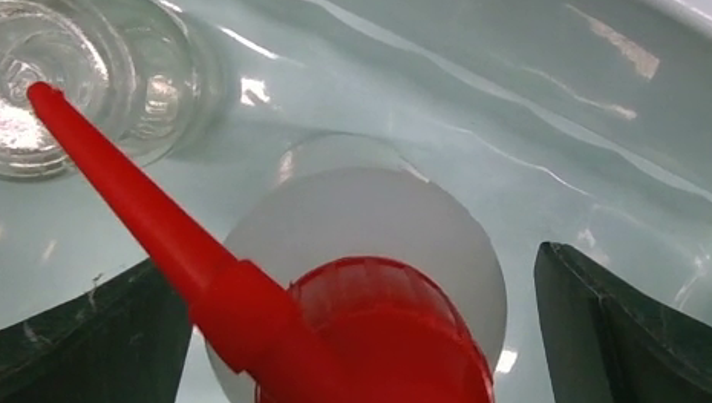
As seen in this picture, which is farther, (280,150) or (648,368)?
(280,150)

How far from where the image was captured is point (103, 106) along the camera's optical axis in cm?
12.9

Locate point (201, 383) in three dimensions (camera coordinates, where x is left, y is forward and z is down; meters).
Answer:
(0.052, 0.230, 0.061)

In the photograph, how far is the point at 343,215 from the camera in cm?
11.6

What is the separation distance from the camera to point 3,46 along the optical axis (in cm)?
12.2

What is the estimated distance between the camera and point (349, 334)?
8.2cm

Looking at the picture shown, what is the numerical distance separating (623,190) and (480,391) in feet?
0.51

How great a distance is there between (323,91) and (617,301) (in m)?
0.13

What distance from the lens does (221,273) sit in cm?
8.0

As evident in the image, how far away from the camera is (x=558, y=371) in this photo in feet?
0.43

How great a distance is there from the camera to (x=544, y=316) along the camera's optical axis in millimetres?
143

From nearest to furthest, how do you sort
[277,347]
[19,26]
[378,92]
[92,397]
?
[277,347]
[92,397]
[19,26]
[378,92]

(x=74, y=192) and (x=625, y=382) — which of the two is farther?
(x=74, y=192)

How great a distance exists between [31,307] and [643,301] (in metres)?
0.19

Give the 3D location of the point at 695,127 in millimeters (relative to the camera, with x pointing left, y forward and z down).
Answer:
(-67, 124, -14)

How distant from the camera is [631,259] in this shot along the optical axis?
22.8 centimetres

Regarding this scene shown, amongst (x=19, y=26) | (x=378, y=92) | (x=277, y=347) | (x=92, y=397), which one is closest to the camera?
(x=277, y=347)

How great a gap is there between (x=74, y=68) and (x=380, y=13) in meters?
0.07

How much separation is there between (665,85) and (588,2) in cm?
2.9

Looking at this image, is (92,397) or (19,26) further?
(19,26)

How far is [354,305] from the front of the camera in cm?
8.5

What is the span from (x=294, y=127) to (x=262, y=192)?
2.3 centimetres

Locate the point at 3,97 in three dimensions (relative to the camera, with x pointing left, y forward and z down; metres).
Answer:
(0.064, 0.124, -0.019)
